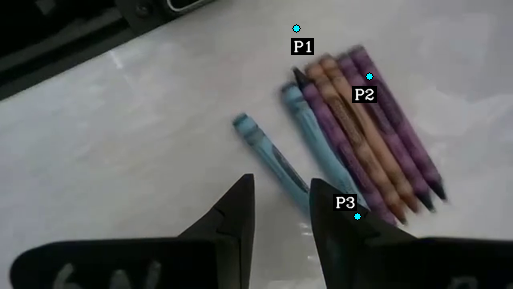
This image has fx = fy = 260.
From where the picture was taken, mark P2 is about 5.3 inches away.
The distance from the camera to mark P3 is 3.0 inches.
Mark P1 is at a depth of 5.6 inches.
